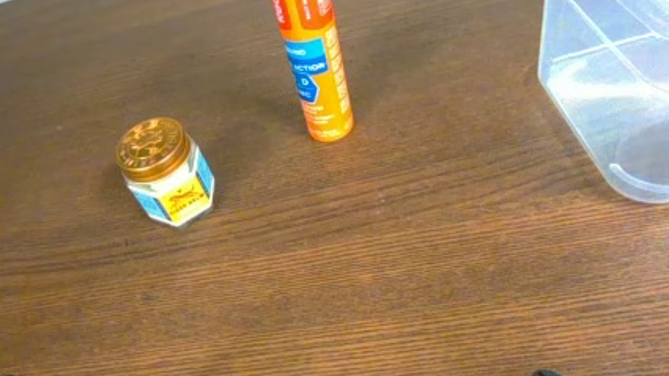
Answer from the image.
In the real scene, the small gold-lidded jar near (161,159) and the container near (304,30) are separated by 0.096m, point to point.
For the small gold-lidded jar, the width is 0.042m.
